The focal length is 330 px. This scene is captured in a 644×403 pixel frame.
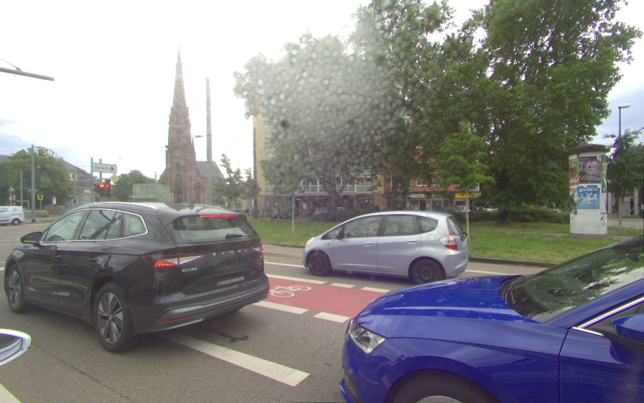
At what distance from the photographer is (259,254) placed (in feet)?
14.0

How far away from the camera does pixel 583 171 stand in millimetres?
14978

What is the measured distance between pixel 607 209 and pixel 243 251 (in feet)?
57.5

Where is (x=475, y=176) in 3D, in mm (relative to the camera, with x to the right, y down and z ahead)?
(5934, -1153, 12787)

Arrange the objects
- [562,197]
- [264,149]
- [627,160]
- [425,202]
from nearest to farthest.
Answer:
1. [627,160]
2. [562,197]
3. [264,149]
4. [425,202]

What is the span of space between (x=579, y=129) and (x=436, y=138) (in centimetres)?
962

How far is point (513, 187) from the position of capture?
990 inches

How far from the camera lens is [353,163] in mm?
27162

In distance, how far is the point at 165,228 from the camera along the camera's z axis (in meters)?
3.52

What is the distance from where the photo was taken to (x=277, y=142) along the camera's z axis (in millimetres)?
38203

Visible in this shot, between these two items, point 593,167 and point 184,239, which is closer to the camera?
point 184,239

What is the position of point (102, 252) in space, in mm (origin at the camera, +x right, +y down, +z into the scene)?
(-2468, 480, 3700)

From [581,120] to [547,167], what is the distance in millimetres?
5110

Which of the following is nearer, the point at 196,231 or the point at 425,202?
the point at 196,231

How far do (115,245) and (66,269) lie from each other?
40.9 inches

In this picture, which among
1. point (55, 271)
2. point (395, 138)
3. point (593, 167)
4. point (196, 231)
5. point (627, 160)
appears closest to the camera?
point (196, 231)

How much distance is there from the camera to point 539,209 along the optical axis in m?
25.8

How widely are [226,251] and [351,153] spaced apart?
24.8 m

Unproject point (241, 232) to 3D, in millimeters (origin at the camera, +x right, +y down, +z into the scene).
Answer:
(-1001, 294, 4075)

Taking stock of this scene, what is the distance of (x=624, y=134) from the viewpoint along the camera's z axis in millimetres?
19495

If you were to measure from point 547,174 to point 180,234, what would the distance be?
25.5 m

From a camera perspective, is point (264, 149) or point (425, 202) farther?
point (425, 202)

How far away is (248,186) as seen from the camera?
37.5 metres
